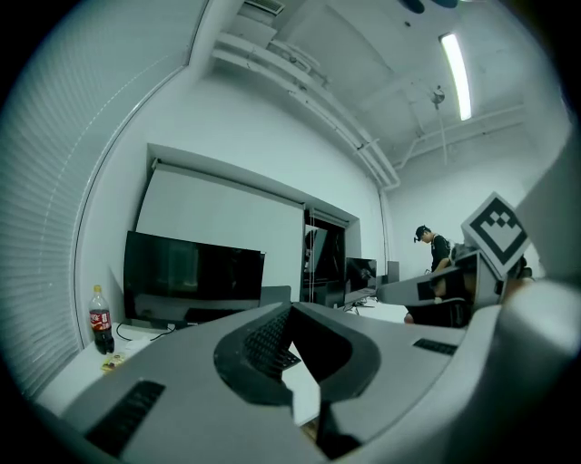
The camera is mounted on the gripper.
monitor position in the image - (x=192, y=277)
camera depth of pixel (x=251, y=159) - 38.0 inches
